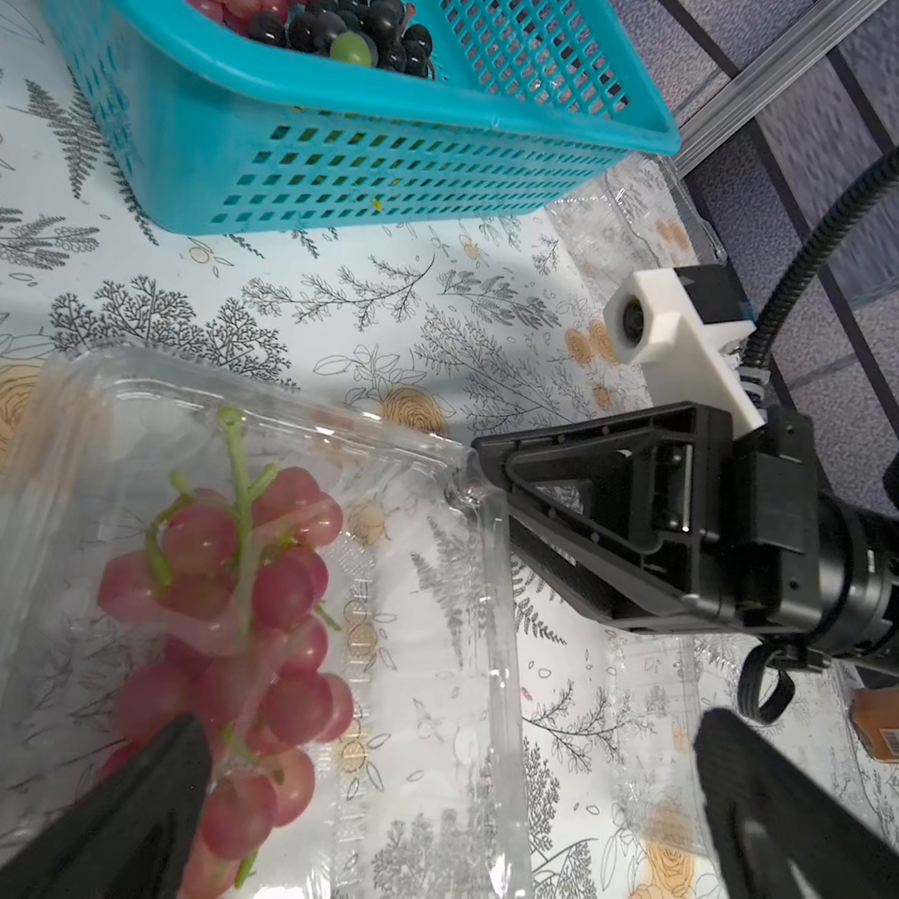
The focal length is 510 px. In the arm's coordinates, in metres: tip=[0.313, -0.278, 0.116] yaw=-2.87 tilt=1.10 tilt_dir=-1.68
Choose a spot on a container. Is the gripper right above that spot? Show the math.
Container: at (419, 794)
Spot straight below the gripper: (302, 737)
Offset right in the picture ~ 0.062 m
Offset up in the picture ~ -0.017 m
Picture right, in the arm's axes = (cos(yaw), sin(yaw)) = (cos(-2.87), sin(-2.87)) = (-0.963, -0.268)
Picture up, in the arm's axes = (-sin(yaw), cos(yaw)) = (0.268, -0.963)
Move = offset right * picture right + offset up * picture up = 0.062 * (-0.963, -0.268) + (-0.017) * (0.268, -0.963) = (-0.064, 0.000) m
New position = tip + move = (0.313, -0.278) + (-0.064, 0.000) = (0.249, -0.278) m
Distance to move = sqrt((-0.064)**2 + 0.000**2) = 0.064 m
Lined up (within 0.02 m)? 0.064 >= 0.02, so no
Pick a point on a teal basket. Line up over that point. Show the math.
Teal basket: at (255, 138)
Spot straight below the gripper: (302, 737)
Offset right in the picture ~ -0.056 m
Offset up in the picture ~ 0.155 m
Picture right, in the arm's axes = (cos(yaw), sin(yaw)) = (cos(-2.87), sin(-2.87)) = (-0.963, -0.268)
Picture up, in the arm's axes = (-sin(yaw), cos(yaw)) = (0.268, -0.963)
Move = offset right * picture right + offset up * picture up = -0.056 * (-0.963, -0.268) + 0.155 * (0.268, -0.963) = (0.095, -0.134) m
New position = tip + move = (0.313, -0.278) + (0.095, -0.134) = (0.408, -0.412) m
Distance to move = sqrt(0.095**2 + (-0.134)**2) = 0.164 m
Already lined up (within 0.02 m)? 0.164 >= 0.02, so no
